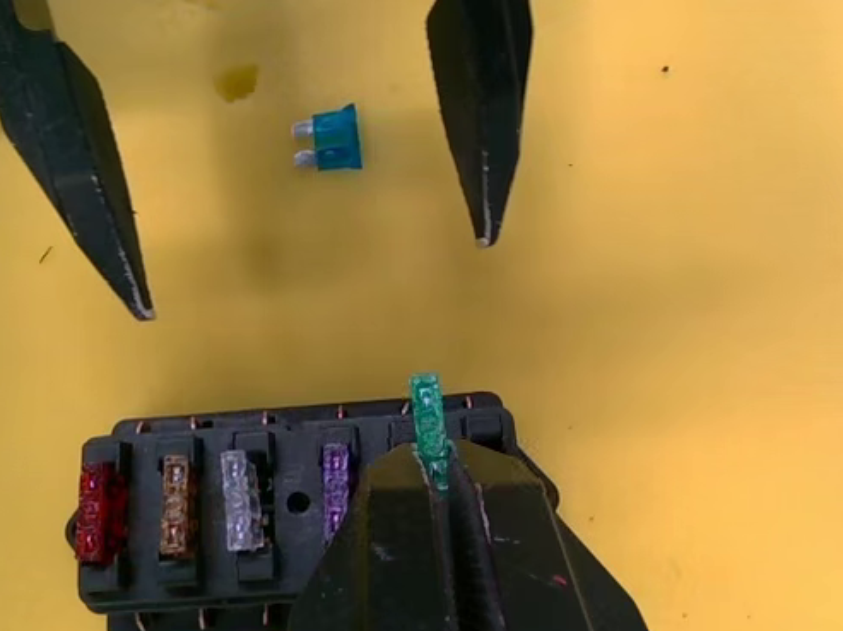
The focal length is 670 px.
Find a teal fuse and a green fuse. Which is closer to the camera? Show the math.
Teal fuse: at (330, 139), depth ≈ 17.8 cm
Green fuse: at (424, 416), depth ≈ 10.3 cm
Comparison: 10.3 < 17.8
Closer: green fuse
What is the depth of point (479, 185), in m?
0.14
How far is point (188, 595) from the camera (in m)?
0.13
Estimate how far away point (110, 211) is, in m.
0.12
